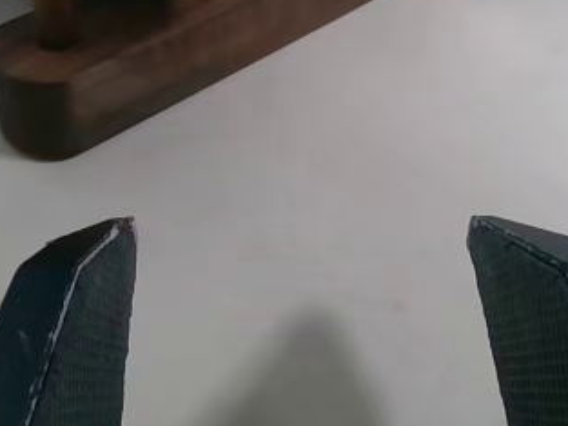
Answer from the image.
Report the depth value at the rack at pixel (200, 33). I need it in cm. Approximately 15.0 cm
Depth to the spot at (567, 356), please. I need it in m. Approximately 0.077 m
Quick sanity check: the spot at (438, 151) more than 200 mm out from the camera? Nope
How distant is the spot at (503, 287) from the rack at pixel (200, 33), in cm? Approximately 8.5 cm
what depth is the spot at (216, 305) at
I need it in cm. Approximately 12.4 cm
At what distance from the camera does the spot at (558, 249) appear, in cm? Approximately 8.6 cm
